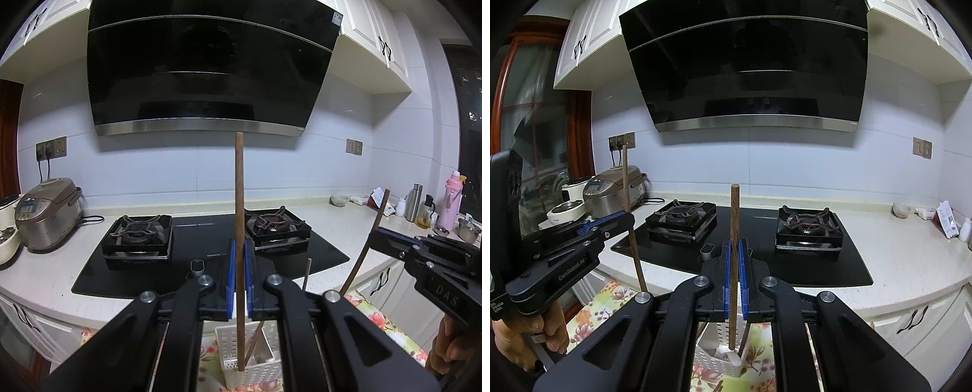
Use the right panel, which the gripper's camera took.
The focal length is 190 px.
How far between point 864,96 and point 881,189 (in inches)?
18.23

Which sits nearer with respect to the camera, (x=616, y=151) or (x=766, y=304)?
(x=766, y=304)

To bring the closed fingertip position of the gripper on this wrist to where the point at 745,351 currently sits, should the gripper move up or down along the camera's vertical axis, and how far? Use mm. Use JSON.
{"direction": "down", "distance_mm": 225}

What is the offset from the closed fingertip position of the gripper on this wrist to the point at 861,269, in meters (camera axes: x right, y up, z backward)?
(0.352, -0.154, -0.258)

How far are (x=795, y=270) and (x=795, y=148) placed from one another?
0.554 metres

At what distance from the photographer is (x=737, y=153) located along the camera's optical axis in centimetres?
85.5

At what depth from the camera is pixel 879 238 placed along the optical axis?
0.516 metres

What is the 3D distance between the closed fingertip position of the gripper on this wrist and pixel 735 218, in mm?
26

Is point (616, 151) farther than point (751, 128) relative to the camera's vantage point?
Yes

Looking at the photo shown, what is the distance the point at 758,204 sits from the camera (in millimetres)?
877

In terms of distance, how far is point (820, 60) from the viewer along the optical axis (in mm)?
441

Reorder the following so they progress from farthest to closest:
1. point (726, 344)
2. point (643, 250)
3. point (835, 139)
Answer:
1. point (835, 139)
2. point (643, 250)
3. point (726, 344)

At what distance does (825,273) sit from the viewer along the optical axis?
0.406 m

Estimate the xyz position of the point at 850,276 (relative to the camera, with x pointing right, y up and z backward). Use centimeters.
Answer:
(30.5, -19.7, -37.7)

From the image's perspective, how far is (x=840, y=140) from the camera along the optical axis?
2.337 ft

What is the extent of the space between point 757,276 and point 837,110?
724 millimetres

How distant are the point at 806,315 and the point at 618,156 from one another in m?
1.286

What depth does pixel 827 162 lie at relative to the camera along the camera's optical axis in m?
0.761

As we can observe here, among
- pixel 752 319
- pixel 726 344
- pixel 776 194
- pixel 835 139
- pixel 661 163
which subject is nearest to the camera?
pixel 752 319

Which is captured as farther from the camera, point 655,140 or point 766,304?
point 655,140

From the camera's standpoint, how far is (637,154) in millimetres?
996

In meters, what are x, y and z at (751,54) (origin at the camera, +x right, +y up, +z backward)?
(0.065, 0.491, -0.486)

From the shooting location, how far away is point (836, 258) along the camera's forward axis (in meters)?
0.451

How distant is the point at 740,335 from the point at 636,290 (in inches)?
14.68

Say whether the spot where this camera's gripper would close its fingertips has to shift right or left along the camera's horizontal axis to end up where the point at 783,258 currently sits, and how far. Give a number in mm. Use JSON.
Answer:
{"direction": "right", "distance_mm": 144}

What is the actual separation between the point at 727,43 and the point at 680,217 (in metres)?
0.638

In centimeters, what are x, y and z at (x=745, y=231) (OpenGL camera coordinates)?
(4.6, -11.2, -63.9)
